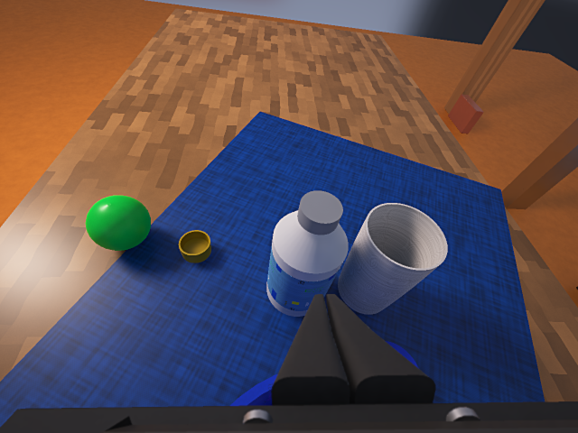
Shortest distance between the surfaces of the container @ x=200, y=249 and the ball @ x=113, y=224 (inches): 1.3 inches
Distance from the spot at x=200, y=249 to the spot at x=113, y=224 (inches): 3.3 inches
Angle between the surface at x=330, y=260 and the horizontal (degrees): 56 degrees
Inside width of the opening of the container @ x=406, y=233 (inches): 2.5 inches
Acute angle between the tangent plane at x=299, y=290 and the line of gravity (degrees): 0 degrees
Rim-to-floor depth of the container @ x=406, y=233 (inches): 3.8 inches
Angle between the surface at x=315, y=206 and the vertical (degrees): 90 degrees
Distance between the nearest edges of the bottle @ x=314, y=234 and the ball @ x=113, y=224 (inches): 5.2 inches
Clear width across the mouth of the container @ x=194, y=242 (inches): 1.1 inches
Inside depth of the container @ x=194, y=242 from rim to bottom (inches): 0.5 inches
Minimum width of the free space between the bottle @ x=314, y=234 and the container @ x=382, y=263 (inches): 0.5 inches
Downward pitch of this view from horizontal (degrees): 50 degrees
